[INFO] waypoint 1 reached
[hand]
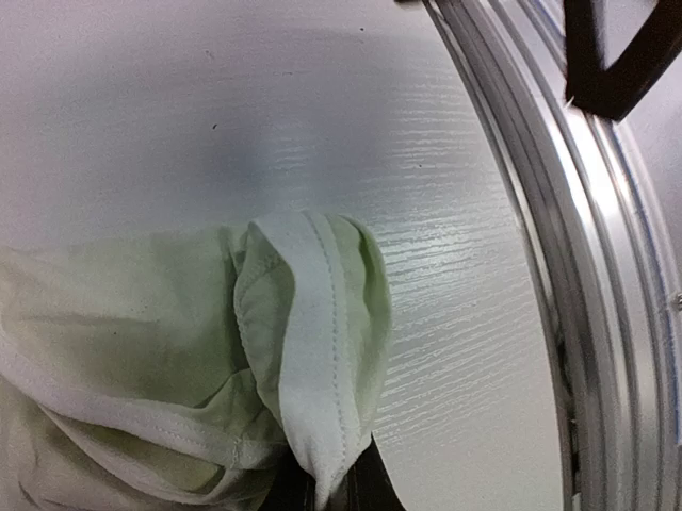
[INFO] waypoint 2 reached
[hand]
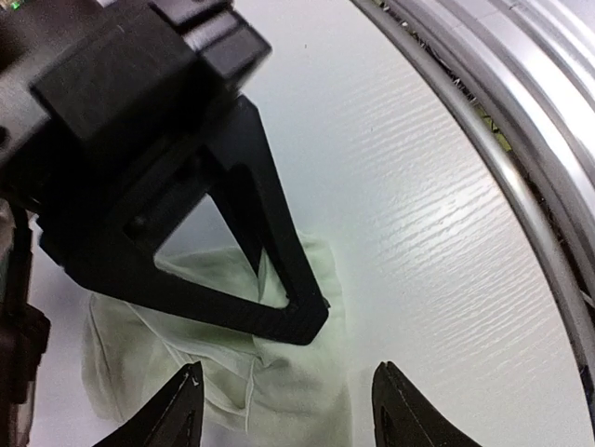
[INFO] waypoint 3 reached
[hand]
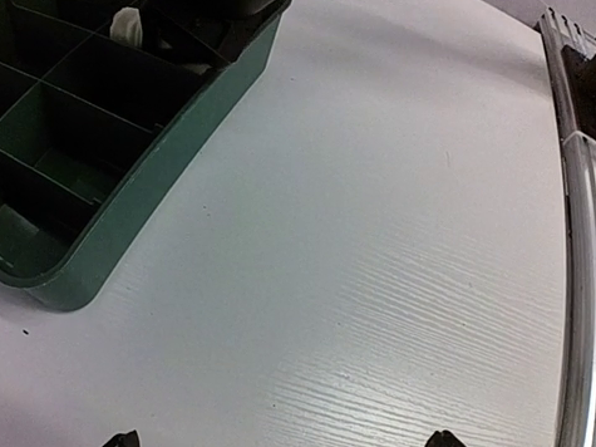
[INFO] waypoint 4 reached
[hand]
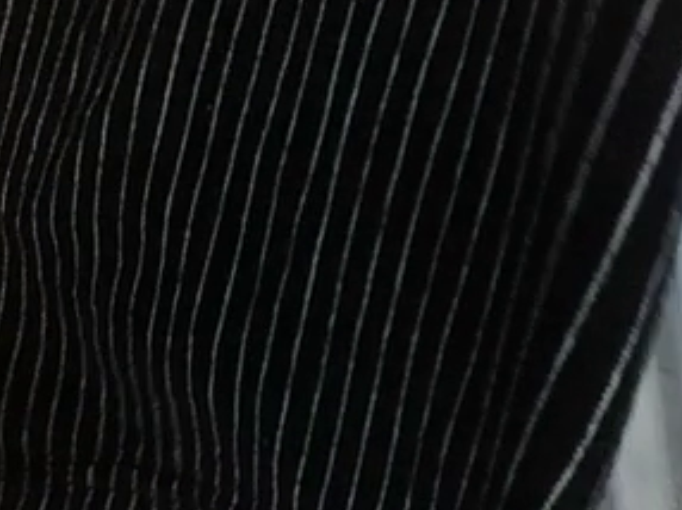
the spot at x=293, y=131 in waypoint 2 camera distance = 0.156 metres
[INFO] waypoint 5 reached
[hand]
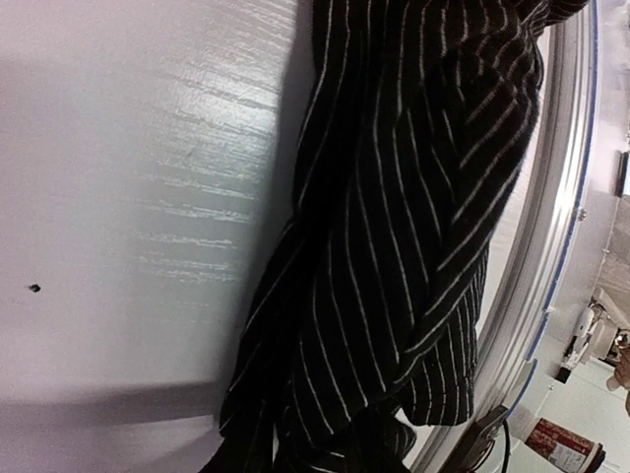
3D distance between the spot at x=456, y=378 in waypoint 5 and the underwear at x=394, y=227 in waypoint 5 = 0.067 metres
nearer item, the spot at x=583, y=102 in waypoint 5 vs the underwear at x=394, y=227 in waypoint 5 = the underwear at x=394, y=227 in waypoint 5
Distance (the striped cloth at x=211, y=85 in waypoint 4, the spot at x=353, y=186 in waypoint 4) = 0.032 metres
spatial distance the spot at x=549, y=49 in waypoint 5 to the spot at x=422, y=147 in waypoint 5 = 0.188 metres
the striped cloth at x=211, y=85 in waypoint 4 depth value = 0.140 metres
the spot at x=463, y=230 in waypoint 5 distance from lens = 0.062 metres
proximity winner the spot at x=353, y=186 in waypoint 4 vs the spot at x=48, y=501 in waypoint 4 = the spot at x=353, y=186 in waypoint 4
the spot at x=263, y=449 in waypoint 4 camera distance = 0.147 metres
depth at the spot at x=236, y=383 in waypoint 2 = 0.127 metres
